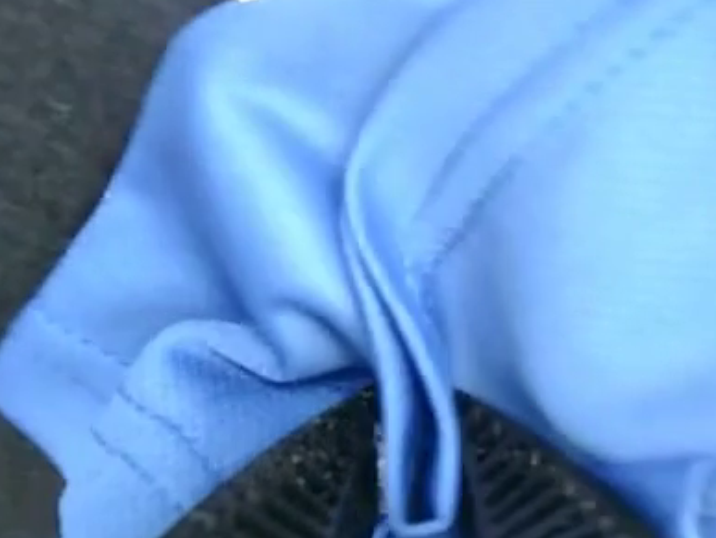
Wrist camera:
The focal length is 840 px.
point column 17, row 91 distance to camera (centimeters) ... 13
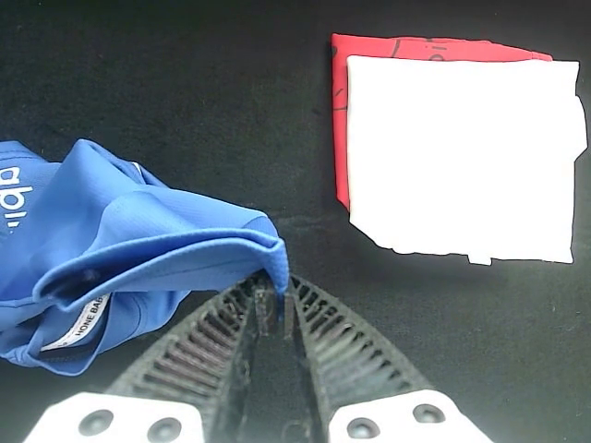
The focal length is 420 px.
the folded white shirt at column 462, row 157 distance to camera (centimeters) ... 30
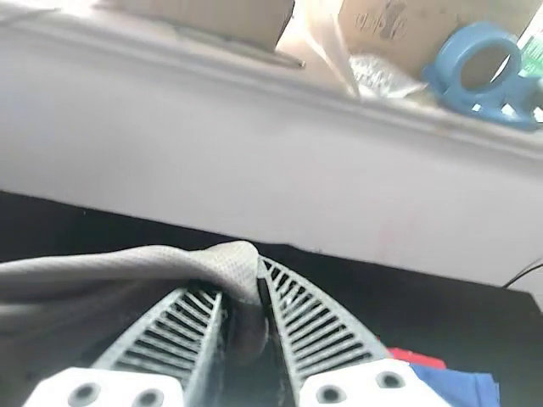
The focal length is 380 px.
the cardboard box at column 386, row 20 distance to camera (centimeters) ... 50
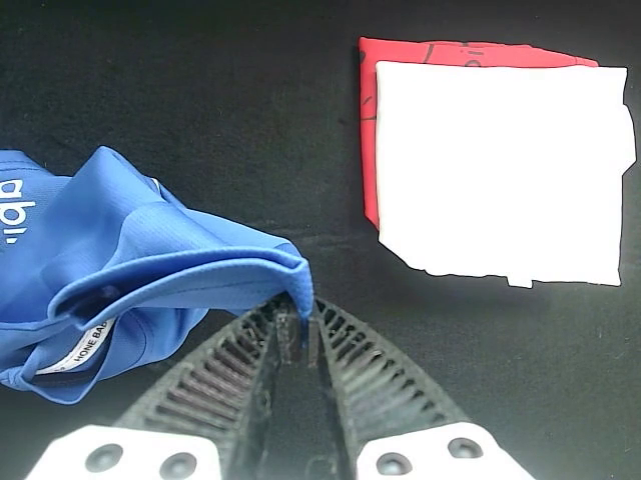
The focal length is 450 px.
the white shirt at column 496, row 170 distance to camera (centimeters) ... 30
